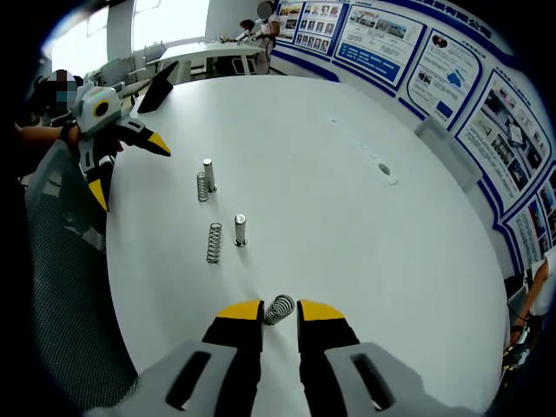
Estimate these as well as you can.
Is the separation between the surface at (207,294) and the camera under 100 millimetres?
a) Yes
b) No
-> b)
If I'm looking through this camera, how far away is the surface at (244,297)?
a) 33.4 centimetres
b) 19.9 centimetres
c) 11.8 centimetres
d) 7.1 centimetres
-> b)
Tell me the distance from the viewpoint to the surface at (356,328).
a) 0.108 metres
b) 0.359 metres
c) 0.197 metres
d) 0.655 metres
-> c)
